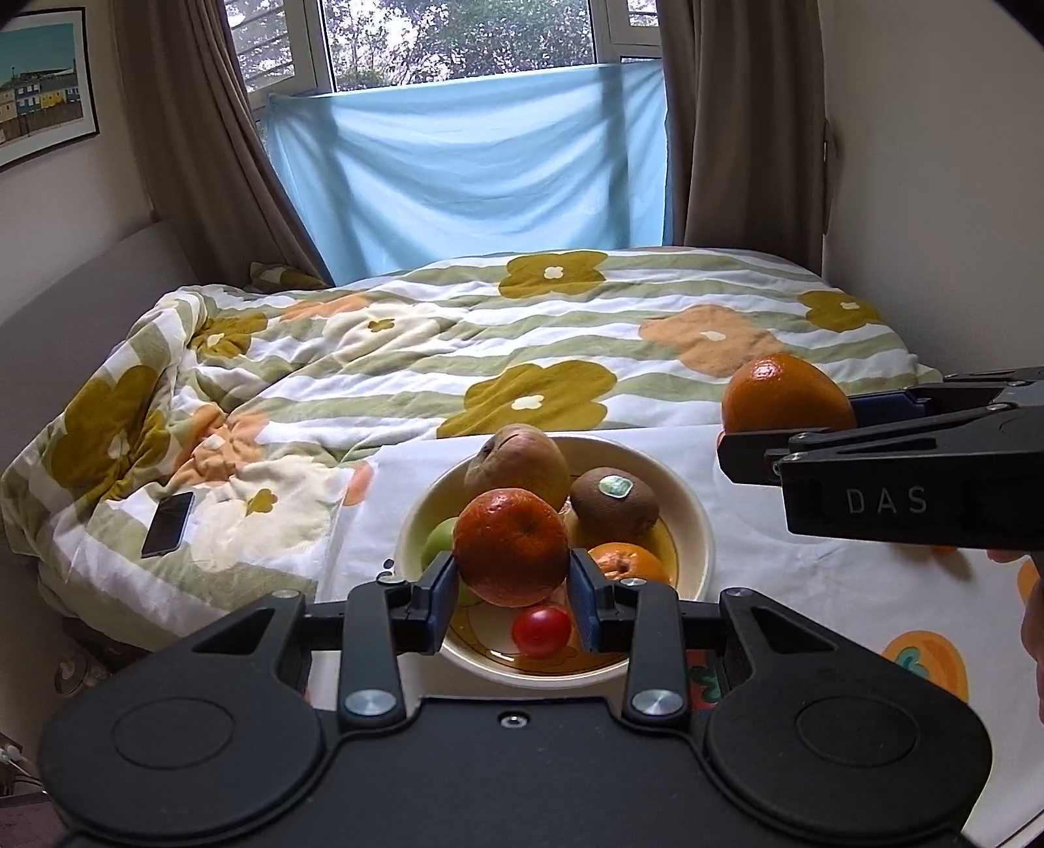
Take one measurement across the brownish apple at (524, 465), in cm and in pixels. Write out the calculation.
Real span: about 6.7 cm
Edges: (468, 460), (569, 470)
Apparent span = sqrt((569 - 468)^2 + (470 - 460)^2) = 101 px
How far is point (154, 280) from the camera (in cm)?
111.0
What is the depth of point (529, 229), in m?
1.484
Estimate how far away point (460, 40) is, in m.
1.095
